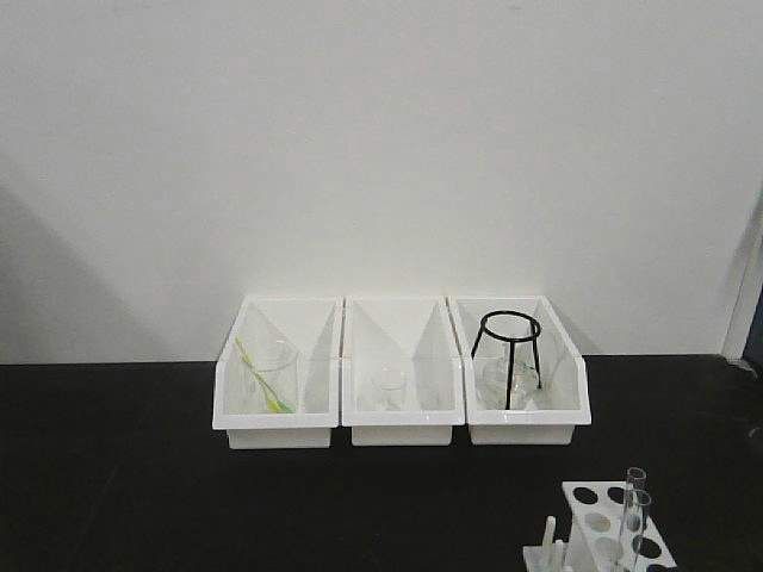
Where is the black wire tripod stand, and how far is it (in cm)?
(483, 329), 91.7 cm
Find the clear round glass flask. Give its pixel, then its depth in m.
(523, 385), 0.885 m
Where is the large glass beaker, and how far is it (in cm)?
(266, 367), 93.2 cm
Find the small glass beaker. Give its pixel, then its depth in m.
(389, 385), 0.880 m
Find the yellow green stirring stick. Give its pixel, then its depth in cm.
(275, 405), 82.6 cm
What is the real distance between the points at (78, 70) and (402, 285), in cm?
53.3
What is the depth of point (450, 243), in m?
0.88
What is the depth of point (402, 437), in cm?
76.2
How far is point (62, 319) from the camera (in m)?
0.91
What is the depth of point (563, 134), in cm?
82.5
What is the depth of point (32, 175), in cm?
82.1
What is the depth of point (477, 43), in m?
0.77
